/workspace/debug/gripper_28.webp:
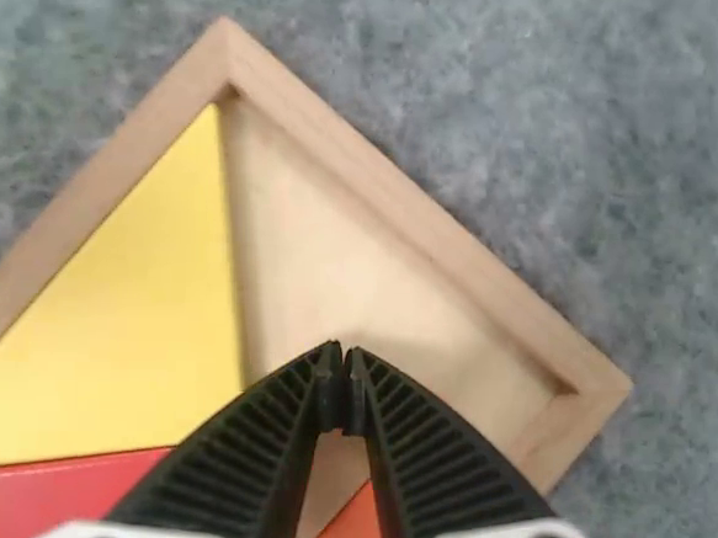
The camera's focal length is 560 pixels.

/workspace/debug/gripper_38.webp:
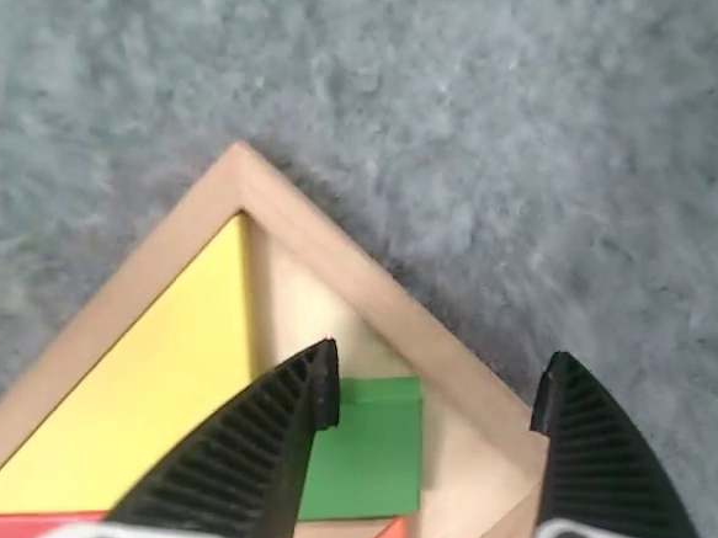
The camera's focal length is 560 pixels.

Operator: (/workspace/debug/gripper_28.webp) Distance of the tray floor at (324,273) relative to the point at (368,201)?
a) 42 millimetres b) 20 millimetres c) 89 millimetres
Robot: b
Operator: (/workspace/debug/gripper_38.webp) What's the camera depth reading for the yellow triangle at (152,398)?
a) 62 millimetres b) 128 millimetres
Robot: b
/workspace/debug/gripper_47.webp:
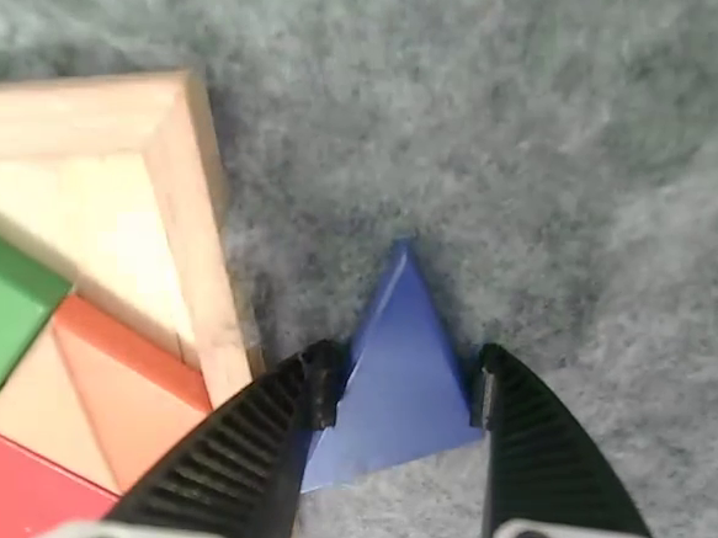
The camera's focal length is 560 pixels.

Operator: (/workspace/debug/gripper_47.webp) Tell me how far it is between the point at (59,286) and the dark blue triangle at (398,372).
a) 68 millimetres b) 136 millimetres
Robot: a
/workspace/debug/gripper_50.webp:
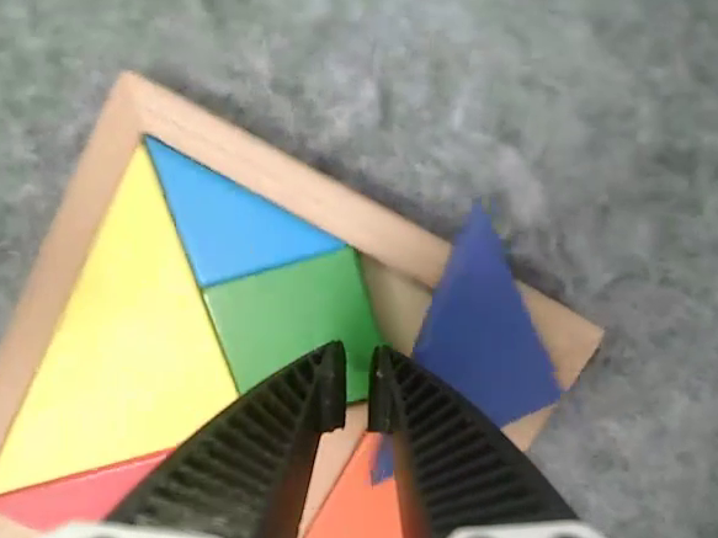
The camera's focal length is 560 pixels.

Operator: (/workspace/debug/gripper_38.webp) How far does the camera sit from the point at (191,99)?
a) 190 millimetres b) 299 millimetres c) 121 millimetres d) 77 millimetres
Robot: c
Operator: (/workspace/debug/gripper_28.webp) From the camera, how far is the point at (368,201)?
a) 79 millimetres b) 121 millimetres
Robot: b
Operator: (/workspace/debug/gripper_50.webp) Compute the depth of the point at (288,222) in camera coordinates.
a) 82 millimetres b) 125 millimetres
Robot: b
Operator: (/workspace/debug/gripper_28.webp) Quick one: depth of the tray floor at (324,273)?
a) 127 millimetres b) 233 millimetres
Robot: a
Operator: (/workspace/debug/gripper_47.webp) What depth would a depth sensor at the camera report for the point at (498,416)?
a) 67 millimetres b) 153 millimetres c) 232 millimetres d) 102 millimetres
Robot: d
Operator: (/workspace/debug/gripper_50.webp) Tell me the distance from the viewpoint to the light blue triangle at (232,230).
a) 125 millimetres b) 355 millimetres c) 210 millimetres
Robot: a
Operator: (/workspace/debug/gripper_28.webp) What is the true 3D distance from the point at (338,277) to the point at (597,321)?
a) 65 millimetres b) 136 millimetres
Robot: a
